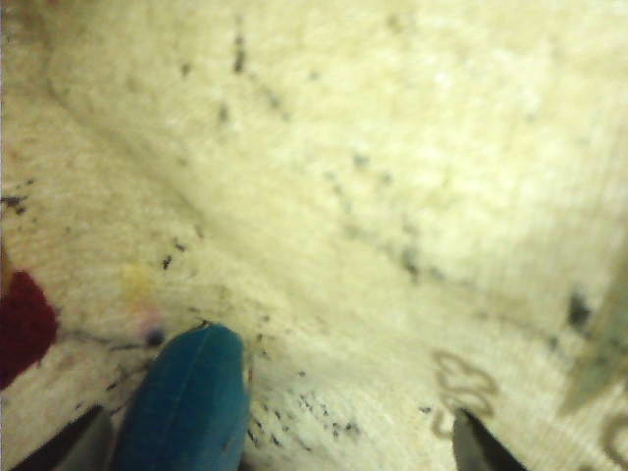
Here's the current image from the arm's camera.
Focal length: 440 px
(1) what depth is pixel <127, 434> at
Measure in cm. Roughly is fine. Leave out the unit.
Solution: 10
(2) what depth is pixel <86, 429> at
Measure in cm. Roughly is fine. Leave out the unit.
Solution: 8
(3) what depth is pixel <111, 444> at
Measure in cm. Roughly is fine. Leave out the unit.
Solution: 9
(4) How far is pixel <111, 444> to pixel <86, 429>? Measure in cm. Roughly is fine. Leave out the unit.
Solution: 1
